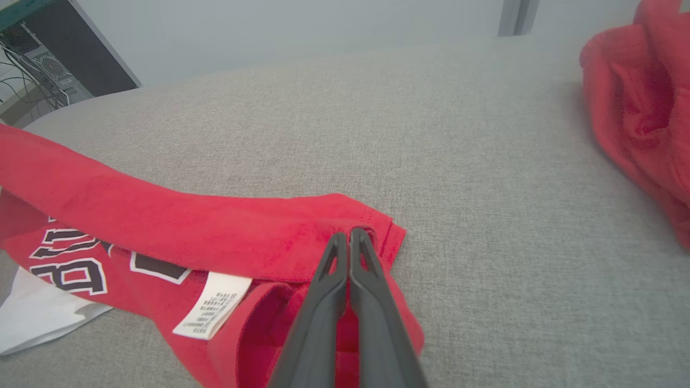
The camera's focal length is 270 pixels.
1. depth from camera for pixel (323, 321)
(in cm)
6.6 cm
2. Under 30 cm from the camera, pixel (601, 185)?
Yes
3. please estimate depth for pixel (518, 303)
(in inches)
5.1 in
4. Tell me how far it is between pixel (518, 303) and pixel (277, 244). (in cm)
12.3 cm
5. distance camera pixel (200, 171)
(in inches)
9.1 in
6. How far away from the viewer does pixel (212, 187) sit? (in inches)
8.5 in
